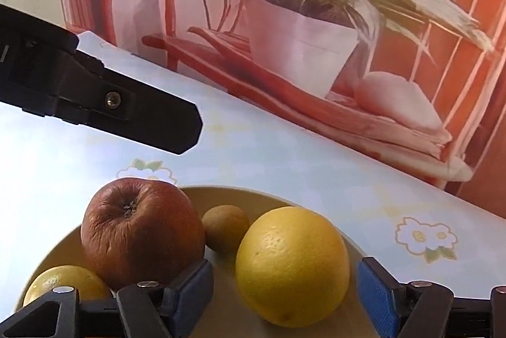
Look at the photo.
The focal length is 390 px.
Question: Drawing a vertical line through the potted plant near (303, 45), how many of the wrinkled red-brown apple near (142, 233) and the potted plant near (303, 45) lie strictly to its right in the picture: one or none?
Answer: none

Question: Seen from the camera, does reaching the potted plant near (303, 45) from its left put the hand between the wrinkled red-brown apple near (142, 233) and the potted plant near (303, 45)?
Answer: yes

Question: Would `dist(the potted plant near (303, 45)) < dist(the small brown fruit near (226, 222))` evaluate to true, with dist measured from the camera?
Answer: no

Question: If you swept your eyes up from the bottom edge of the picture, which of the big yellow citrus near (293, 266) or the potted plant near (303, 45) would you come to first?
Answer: the big yellow citrus

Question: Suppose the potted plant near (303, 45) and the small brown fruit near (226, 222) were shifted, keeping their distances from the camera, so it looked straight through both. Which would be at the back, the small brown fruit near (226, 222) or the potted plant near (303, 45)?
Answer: the potted plant

